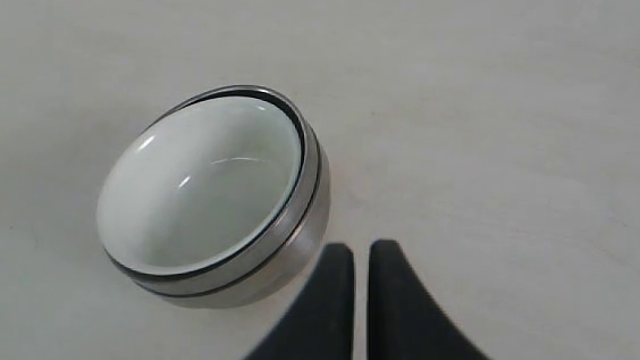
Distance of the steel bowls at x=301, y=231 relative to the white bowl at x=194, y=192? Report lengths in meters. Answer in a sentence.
Taking depth into account, the white bowl and the steel bowls are 0.094 m apart.
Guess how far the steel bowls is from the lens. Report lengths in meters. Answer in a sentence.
The steel bowls have a depth from the camera of 0.320 m.
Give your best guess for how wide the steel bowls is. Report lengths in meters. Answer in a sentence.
The real width of the steel bowls is roughly 0.130 m.
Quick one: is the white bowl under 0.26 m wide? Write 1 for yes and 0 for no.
1
